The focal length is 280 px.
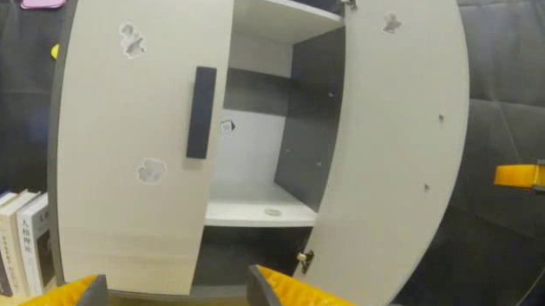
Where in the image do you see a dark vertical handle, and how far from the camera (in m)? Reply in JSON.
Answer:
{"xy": [201, 113], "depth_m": 0.384}

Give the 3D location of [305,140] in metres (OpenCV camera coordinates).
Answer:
(0.085, -0.033, 0.693)

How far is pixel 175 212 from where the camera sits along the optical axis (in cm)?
43.0

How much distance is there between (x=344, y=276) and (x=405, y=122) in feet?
1.004

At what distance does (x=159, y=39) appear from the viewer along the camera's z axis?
0.366 m

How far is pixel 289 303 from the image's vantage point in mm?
114

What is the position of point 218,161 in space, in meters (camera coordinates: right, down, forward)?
(-0.148, 0.027, 0.752)

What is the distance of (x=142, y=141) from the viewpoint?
0.386m

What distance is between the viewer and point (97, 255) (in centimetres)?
39.3

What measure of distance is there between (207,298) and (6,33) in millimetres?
1123

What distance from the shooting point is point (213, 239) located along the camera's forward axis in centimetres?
76.8

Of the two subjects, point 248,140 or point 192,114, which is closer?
point 192,114

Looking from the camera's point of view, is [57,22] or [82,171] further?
[57,22]

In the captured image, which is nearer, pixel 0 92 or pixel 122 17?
pixel 122 17

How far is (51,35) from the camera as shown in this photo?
2.051 feet

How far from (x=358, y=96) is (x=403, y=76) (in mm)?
120

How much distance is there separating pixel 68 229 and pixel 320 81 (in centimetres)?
63.2

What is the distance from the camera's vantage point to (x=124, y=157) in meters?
0.380
